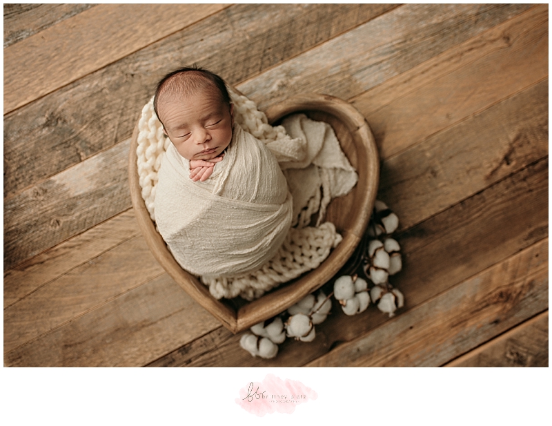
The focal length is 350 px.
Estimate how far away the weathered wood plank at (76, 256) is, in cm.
90.0
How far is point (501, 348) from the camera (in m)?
0.876
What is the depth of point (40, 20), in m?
0.910
